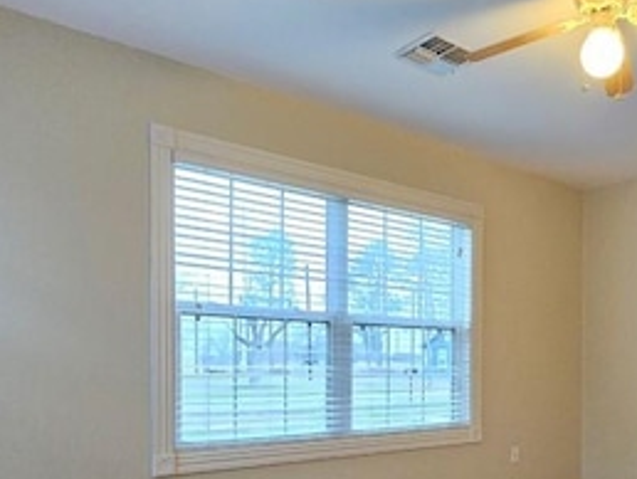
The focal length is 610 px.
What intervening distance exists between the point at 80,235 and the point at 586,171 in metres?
3.27

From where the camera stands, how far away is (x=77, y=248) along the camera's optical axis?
3.23 metres

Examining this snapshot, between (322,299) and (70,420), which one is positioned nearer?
(70,420)

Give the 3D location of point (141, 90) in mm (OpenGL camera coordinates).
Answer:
(-730, 636, -3475)

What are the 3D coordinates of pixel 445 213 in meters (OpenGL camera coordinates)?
(0.87, 0.17, -4.18)

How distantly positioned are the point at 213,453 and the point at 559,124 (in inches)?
106

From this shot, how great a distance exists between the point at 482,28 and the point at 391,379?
6.89 feet

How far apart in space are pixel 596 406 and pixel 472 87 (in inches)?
108

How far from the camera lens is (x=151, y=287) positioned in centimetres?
332

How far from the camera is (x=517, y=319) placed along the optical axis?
4.41m

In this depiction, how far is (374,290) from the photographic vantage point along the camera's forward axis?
390cm

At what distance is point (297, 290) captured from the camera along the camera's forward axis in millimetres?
3671

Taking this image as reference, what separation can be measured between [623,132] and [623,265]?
50.3 inches

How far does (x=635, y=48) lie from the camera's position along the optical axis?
2.69m

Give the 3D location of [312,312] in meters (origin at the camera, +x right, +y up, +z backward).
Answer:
(0.00, -0.43, -3.69)

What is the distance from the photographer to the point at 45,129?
327 centimetres

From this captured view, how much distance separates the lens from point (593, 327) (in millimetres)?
4628

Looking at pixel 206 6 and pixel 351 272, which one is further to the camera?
pixel 351 272

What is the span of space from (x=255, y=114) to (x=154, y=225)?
82 cm

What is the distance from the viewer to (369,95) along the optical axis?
364 centimetres

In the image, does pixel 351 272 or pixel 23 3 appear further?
pixel 351 272
